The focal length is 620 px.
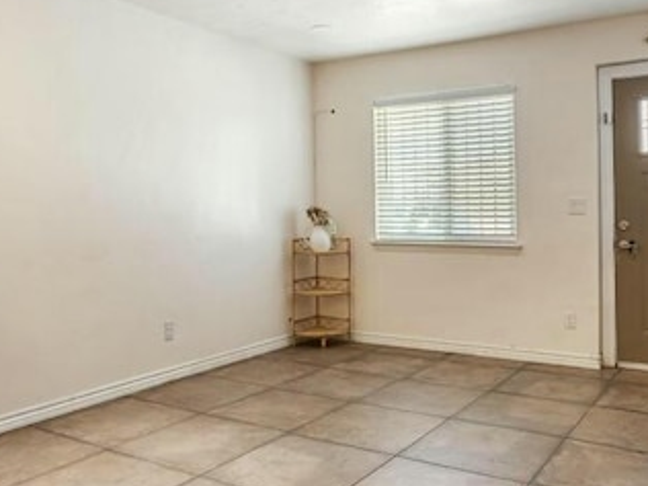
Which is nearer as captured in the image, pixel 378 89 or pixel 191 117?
pixel 191 117

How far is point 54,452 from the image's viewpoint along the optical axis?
3.27m

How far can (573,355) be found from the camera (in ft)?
15.1

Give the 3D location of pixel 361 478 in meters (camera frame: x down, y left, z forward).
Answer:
(1.05, -0.18, 2.83)

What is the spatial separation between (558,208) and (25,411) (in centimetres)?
380

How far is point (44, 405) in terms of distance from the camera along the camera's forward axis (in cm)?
377

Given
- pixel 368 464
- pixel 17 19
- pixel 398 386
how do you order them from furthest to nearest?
1. pixel 398 386
2. pixel 17 19
3. pixel 368 464

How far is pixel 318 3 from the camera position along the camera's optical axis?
13.3ft

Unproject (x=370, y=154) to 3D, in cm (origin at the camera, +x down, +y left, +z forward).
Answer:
(-80, -43, 554)

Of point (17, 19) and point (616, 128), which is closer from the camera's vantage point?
point (17, 19)

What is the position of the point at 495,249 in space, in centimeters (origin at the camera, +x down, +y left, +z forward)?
(4, -139, 493)

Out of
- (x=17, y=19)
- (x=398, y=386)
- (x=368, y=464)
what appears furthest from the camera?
(x=398, y=386)

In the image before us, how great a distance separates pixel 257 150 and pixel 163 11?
4.50 ft

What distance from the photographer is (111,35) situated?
403 centimetres

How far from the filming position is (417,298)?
5.35 m

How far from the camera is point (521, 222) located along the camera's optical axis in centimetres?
479

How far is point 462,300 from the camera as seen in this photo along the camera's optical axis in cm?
512

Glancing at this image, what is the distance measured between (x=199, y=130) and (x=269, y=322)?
1766 millimetres

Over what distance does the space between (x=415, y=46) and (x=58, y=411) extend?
379 centimetres

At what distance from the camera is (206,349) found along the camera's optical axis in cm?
481

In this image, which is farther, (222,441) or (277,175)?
(277,175)

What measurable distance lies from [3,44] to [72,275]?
54.4 inches

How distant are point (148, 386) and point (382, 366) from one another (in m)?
1.71
